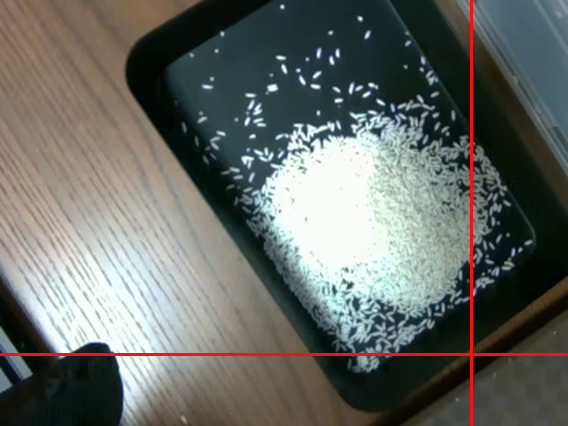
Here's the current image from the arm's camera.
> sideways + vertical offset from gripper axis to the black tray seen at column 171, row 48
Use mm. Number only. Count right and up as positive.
-110, +4
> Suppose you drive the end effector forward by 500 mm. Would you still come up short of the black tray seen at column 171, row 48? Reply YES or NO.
NO
